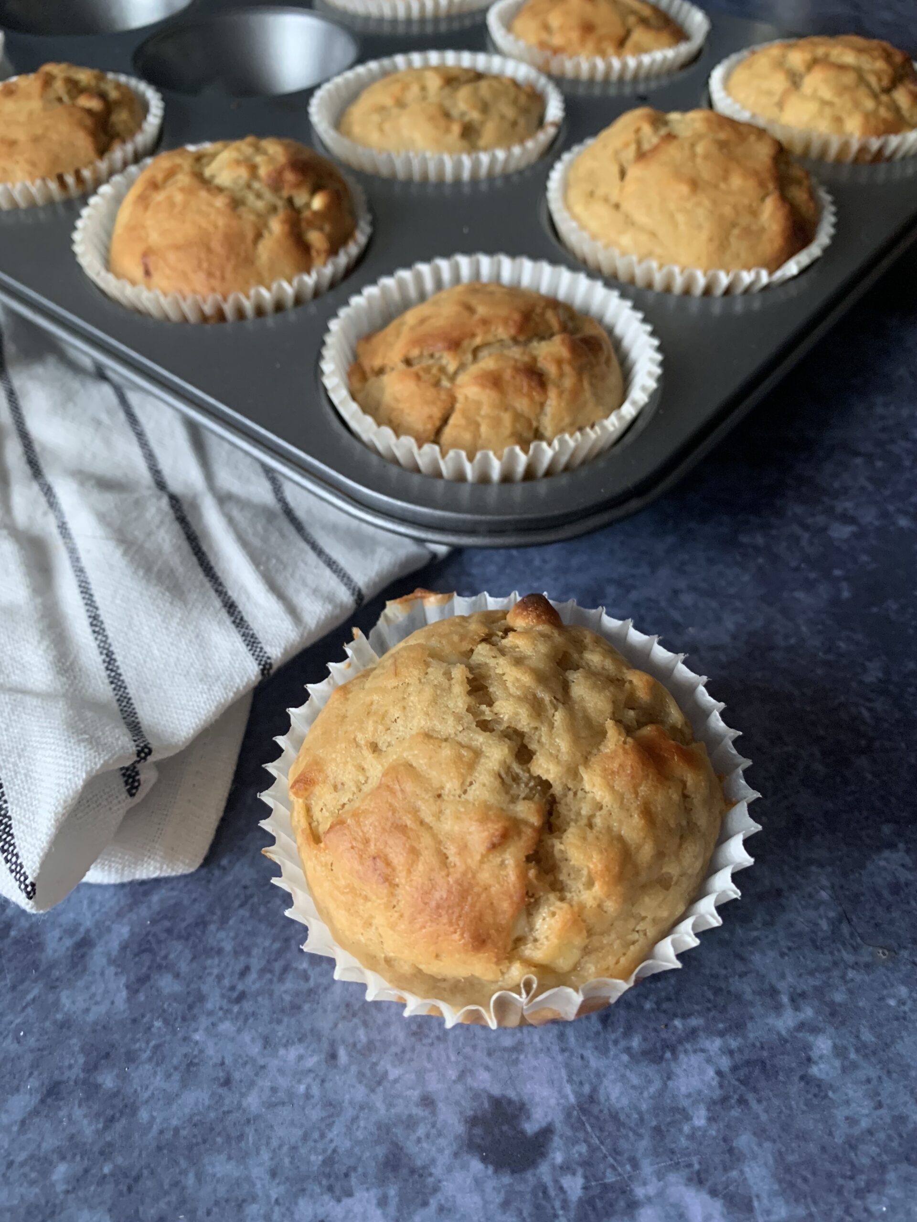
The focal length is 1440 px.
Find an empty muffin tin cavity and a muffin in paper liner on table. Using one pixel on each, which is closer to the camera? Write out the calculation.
Empty muffin tin cavity: pixel (247, 54), depth: about 43.0 cm
Muffin in paper liner on table: pixel (505, 810), depth: about 21.6 cm
Comparison: 21.6 < 43.0
Answer: muffin in paper liner on table
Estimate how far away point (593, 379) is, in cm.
28.8
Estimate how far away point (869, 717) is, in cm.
27.1
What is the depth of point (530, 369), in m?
0.285
